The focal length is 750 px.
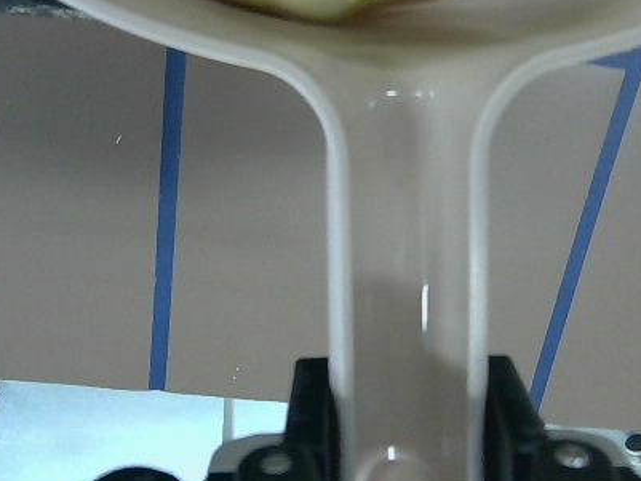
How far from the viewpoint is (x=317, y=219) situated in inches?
16.34

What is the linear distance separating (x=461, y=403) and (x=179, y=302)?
1.024 feet

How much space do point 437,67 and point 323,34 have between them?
0.03m

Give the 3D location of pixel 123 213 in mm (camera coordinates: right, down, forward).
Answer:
(-106, -15, 409)

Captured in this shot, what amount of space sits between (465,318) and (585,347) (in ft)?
1.14

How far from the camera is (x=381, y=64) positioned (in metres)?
0.14

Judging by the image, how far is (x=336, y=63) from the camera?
5.41 inches

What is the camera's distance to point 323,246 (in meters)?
0.42

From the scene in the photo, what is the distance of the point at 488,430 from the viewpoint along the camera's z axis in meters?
0.14

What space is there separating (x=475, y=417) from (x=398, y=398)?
0.048 ft

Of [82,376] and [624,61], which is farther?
[82,376]

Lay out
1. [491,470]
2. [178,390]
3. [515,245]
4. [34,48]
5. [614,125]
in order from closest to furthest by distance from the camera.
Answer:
[491,470] → [34,48] → [614,125] → [515,245] → [178,390]

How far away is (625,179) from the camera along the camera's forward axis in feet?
1.35

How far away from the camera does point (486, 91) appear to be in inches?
5.28

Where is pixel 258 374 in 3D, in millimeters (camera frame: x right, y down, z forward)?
(-37, 81, 455)

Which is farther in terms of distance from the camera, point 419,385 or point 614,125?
point 614,125

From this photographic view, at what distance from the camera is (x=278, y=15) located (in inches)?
6.67

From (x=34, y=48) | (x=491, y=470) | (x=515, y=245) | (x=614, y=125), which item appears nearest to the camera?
(x=491, y=470)

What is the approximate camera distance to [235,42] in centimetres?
13.9

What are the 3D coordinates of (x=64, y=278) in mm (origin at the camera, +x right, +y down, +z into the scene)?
(-142, 21, 423)

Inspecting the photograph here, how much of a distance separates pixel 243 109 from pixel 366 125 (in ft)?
0.86

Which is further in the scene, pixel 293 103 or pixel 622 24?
pixel 293 103

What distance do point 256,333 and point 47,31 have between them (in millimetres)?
199
